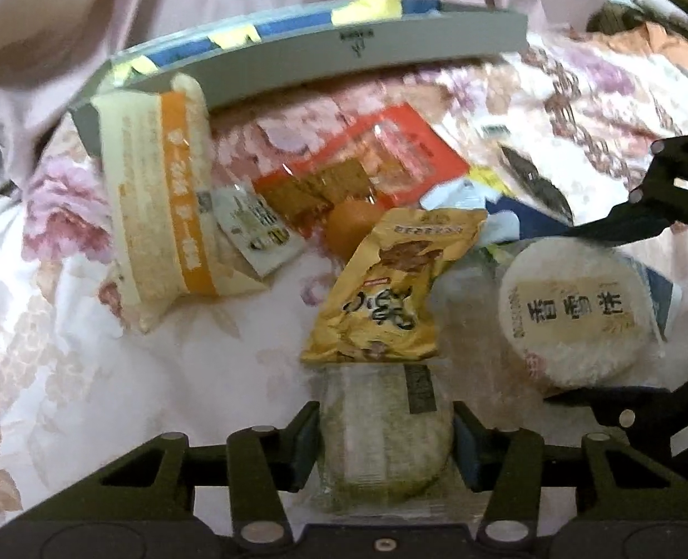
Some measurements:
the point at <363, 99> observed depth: 28.3 centimetres.
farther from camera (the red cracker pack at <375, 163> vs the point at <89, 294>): The red cracker pack at <375, 163>.
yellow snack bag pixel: <392, 291>
